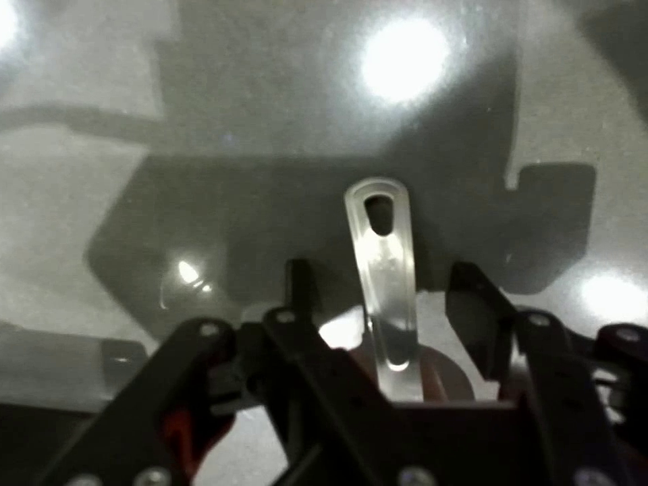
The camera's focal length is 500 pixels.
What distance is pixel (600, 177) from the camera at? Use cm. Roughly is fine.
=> roughly 17 centimeters
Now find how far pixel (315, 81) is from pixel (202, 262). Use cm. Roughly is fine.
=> roughly 7 centimeters
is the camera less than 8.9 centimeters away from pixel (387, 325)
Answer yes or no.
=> no
